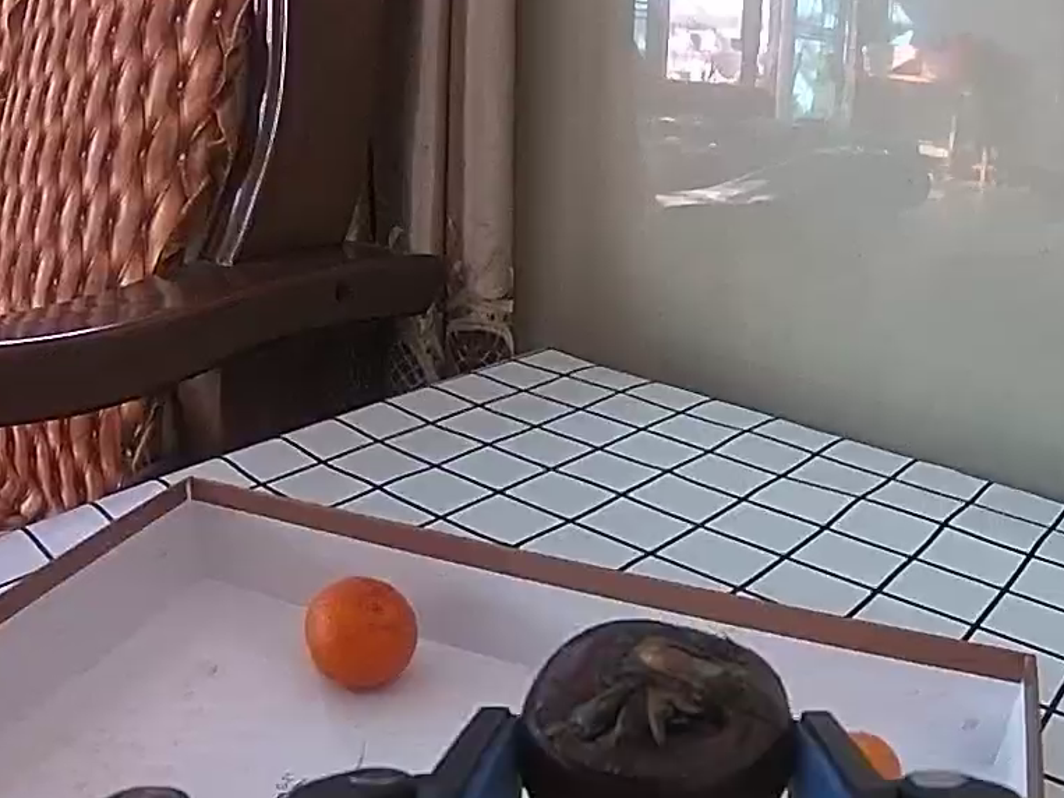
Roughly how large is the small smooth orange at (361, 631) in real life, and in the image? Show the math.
True size ≈ 4.0 cm
Opposite edges: (361, 576), (361, 691)
Size in the image = 691 − 576 = 115 px
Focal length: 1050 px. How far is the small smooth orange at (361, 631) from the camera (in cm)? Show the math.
Distance from the camera = focal length × true size / size in the image = 1050 × 4.0 / 115 = 36.5 cm
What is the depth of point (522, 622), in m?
0.377
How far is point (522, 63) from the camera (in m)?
0.744
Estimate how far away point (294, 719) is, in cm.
34.4
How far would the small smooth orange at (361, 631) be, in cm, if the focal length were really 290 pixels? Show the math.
Distance from the camera = focal length × true size / size in the image = 290 × 4.0 / 115 = 10.1 cm
